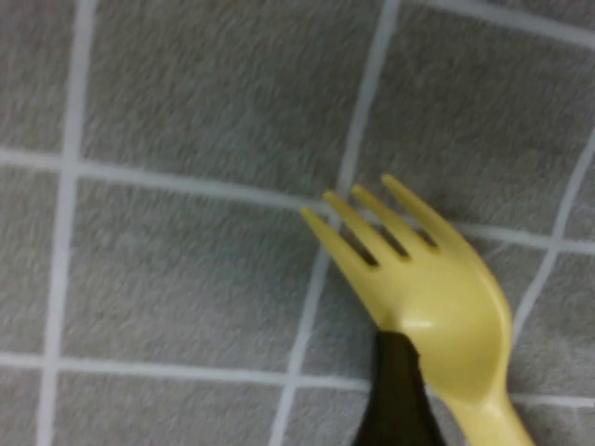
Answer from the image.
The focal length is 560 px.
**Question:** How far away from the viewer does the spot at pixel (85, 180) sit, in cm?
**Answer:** The spot at pixel (85, 180) sits about 11.7cm away.

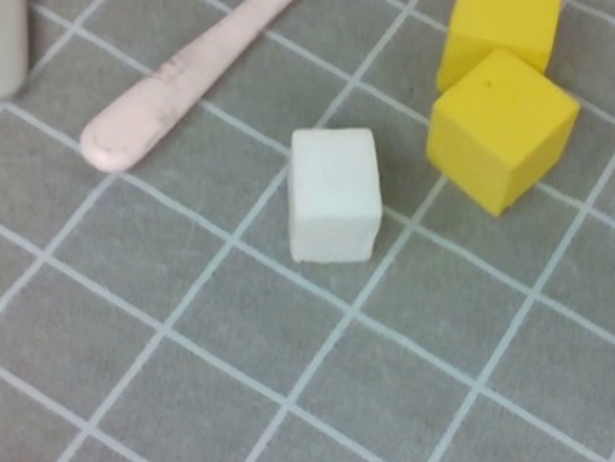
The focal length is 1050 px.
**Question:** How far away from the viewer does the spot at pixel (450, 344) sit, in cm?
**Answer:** The spot at pixel (450, 344) sits about 35.3cm away.

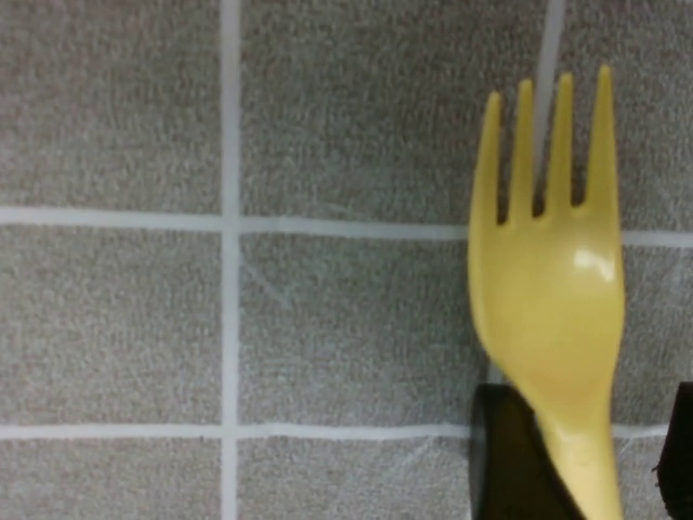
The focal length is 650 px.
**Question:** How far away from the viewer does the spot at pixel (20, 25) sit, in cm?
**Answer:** The spot at pixel (20, 25) sits about 10.7cm away.

